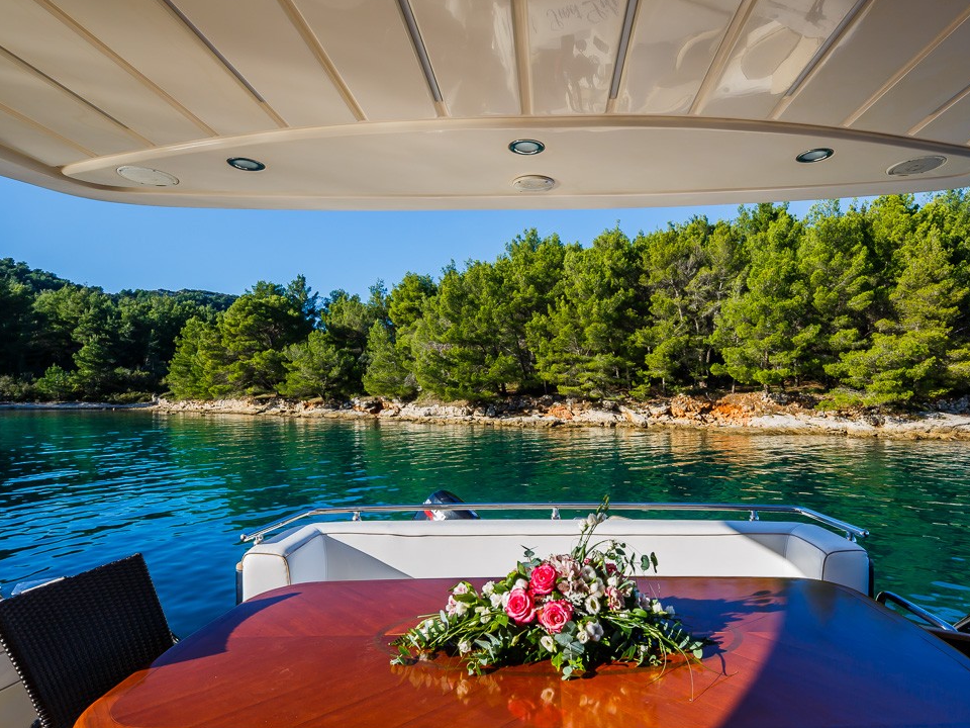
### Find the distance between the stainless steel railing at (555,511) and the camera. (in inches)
about 85.7 in

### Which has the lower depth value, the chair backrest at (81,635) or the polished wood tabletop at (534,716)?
the polished wood tabletop

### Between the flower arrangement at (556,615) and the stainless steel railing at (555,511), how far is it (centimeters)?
about 95.3 cm

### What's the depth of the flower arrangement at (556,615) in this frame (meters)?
about 1.224 m

